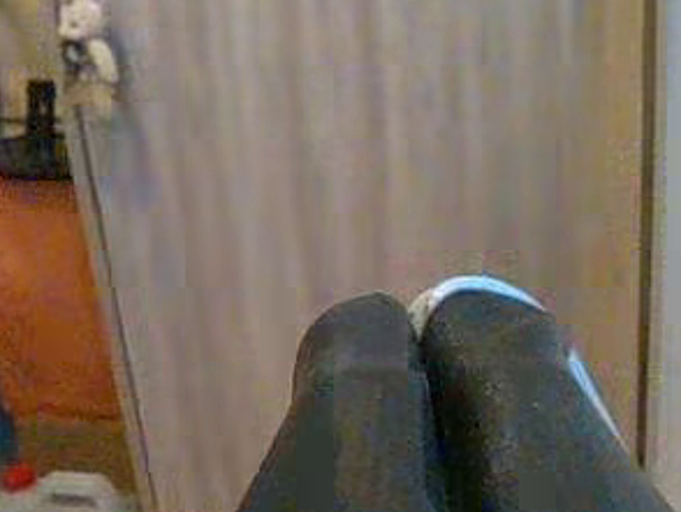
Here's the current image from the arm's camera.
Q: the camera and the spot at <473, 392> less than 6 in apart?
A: yes
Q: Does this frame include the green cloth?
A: no
